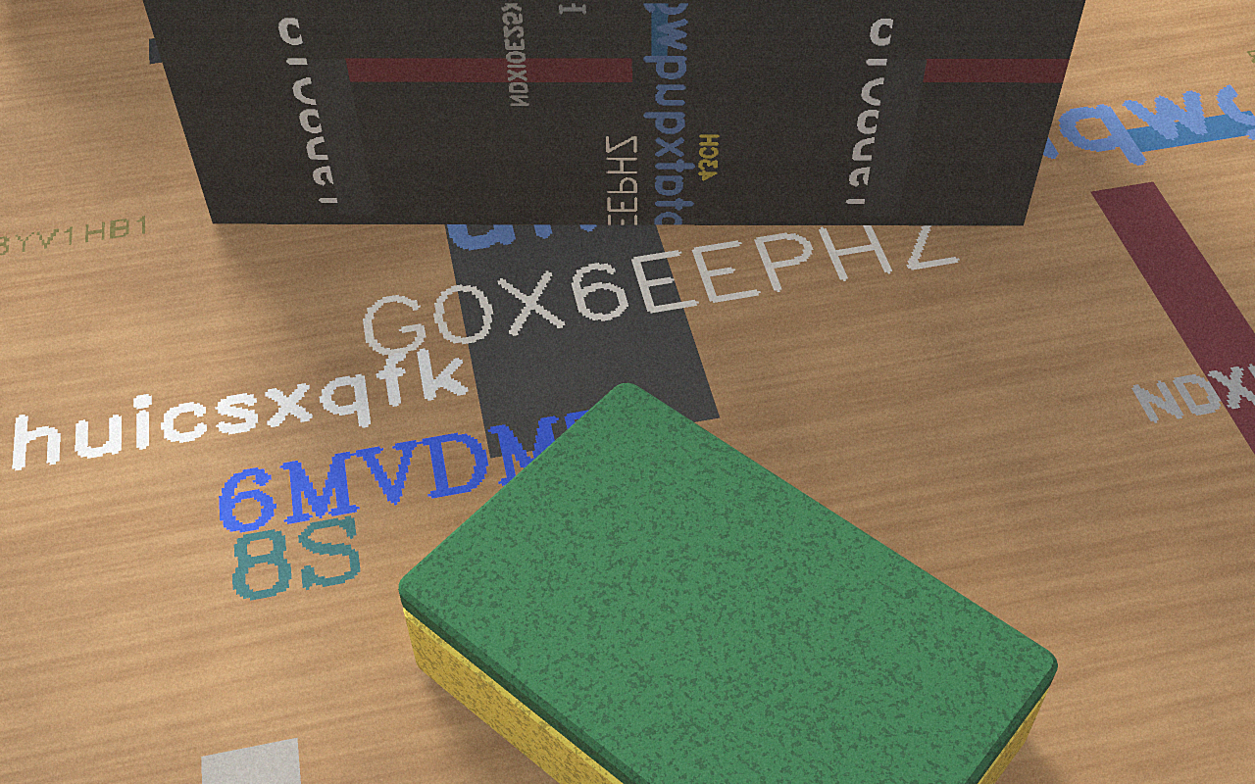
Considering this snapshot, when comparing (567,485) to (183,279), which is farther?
(183,279)

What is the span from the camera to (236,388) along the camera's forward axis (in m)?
0.311

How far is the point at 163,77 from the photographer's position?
38.0 centimetres

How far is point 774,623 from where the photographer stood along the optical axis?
241 millimetres

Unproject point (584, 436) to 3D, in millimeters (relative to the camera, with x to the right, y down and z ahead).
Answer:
(-8, 8, 267)

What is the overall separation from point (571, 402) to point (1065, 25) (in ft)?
0.422

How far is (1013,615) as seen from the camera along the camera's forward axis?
0.897 feet

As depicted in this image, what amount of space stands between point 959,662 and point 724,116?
5.35 inches

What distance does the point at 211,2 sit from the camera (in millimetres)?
295

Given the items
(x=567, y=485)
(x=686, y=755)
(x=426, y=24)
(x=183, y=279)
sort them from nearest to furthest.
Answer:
(x=686, y=755) < (x=567, y=485) < (x=426, y=24) < (x=183, y=279)

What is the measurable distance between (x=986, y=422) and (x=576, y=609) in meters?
0.108

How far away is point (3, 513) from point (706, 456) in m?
0.143

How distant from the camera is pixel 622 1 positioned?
11.57 inches

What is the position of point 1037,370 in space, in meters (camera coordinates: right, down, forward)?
(0.089, -0.005, 0.312)

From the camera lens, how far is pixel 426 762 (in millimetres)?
255

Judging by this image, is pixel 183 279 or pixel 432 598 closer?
pixel 432 598

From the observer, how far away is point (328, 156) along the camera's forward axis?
0.326 metres

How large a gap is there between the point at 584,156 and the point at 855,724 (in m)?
0.150

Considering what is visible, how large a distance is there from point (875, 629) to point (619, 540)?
0.152 ft

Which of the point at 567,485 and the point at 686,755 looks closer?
the point at 686,755

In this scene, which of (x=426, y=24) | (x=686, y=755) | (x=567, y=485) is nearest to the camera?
(x=686, y=755)

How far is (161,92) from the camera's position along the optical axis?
0.376 m

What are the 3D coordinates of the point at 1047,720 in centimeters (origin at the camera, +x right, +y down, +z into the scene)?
(7.5, 5.9, 25.9)
